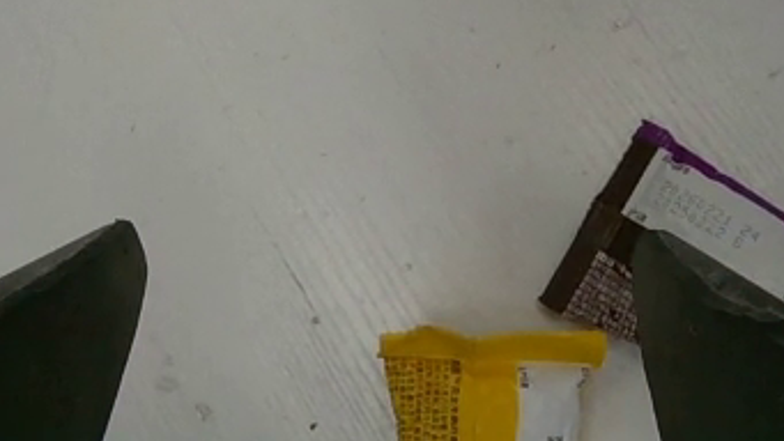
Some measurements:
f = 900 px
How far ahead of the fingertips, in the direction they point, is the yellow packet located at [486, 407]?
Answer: ~2.0 cm
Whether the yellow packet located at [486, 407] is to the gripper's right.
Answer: yes
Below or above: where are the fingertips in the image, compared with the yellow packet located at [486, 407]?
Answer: above
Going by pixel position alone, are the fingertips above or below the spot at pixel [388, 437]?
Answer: above
